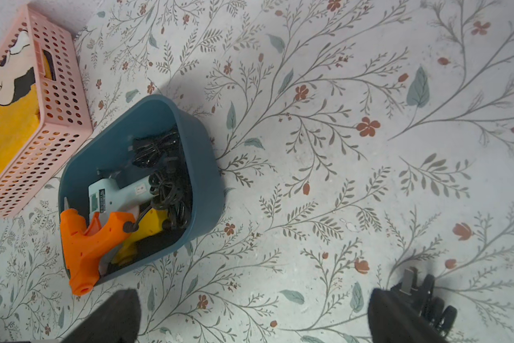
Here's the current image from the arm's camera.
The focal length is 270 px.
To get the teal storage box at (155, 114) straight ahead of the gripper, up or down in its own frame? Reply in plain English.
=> You'd move down.
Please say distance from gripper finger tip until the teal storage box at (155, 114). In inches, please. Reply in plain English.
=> It measures 11.6in.
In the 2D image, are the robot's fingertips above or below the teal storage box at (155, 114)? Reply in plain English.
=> In the 2D image, the robot's fingertips are below the teal storage box at (155, 114).
